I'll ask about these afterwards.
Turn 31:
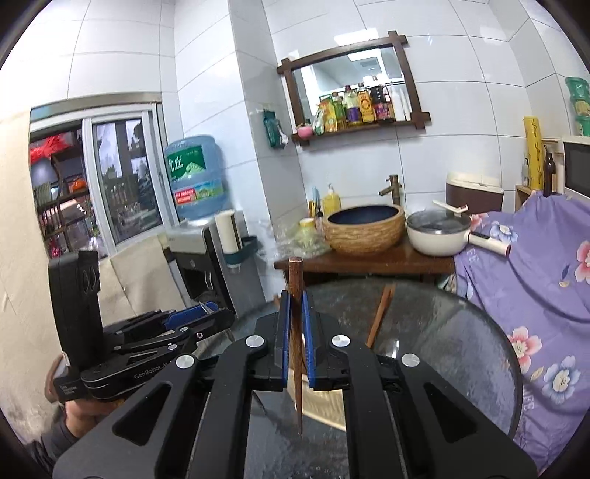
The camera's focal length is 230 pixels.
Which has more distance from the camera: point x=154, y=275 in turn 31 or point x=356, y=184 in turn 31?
point x=356, y=184 in turn 31
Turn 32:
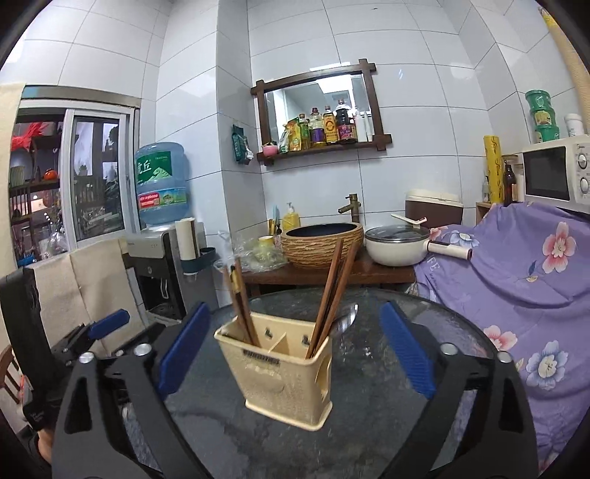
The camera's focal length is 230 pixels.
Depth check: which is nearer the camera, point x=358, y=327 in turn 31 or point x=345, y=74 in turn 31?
point x=358, y=327 in turn 31
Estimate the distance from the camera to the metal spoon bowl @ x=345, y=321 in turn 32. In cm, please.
23 cm
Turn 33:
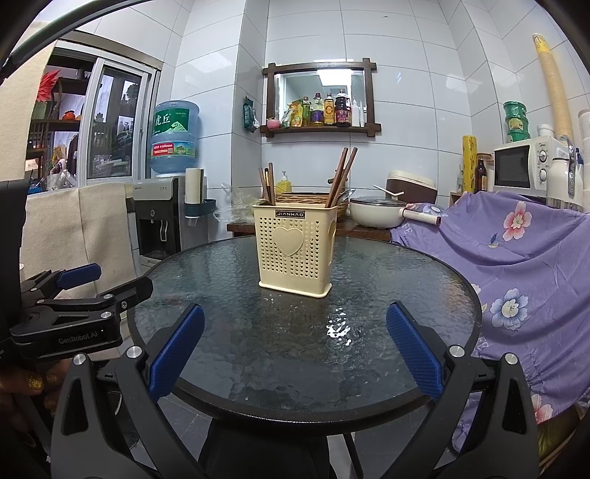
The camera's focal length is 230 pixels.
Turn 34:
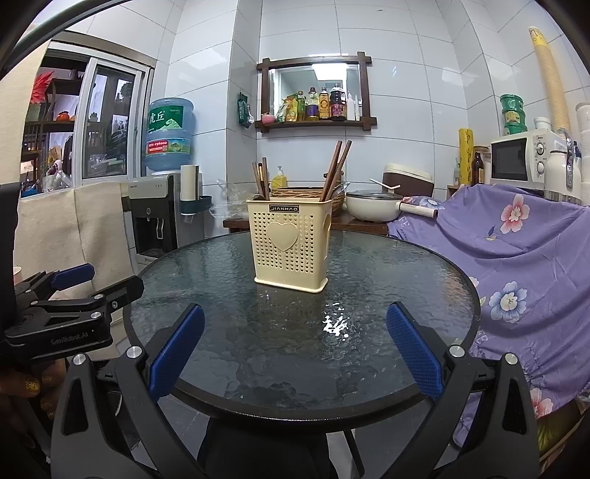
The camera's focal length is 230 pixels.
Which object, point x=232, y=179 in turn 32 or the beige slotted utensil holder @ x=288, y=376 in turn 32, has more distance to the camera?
point x=232, y=179 in turn 32
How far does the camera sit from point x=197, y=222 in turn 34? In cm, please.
115 cm
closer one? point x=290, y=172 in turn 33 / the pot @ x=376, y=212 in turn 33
the pot @ x=376, y=212 in turn 33
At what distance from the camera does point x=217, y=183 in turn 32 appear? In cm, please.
101 cm
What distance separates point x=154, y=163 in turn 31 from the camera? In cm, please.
102 cm
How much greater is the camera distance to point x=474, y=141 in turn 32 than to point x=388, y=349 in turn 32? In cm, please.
51 cm
